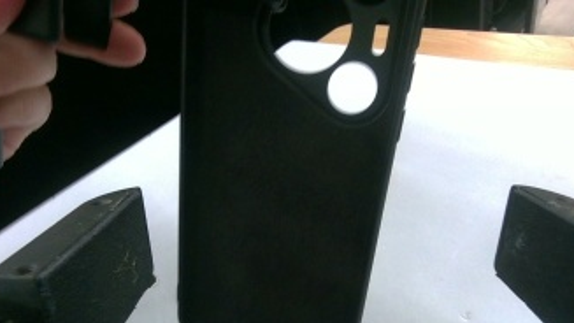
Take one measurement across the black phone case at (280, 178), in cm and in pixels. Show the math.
Real size ~ 8.0 cm
Opposite edges: (181, 176), (386, 182)
Apparent size = sqrt((386 - 181)**2 + (182 - 176)**2) = 205 px
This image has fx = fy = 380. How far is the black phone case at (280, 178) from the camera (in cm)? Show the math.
Distance from the camera = focal length * real size / apparent size = 380 * 8.0 / 205 = 14.8 cm
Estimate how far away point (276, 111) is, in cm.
13.8
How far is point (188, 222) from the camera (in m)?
0.158
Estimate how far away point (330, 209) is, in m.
0.146
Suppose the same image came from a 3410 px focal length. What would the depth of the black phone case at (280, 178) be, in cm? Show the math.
Distance from the camera = focal length * real size / apparent size = 3410 * 8.0 / 205 = 133.1 cm
